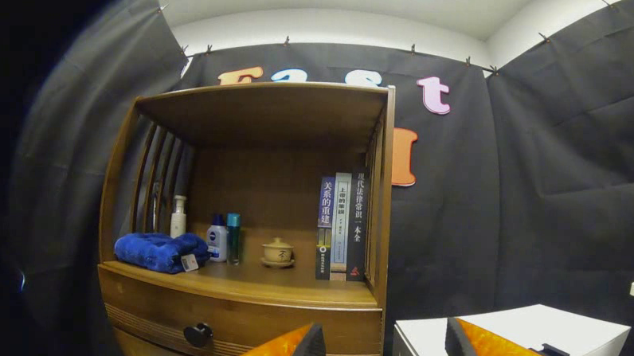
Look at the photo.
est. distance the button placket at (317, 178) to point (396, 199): button placket not visible
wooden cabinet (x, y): (244, 242)
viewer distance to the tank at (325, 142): not found
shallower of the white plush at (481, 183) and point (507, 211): can't see any white plush
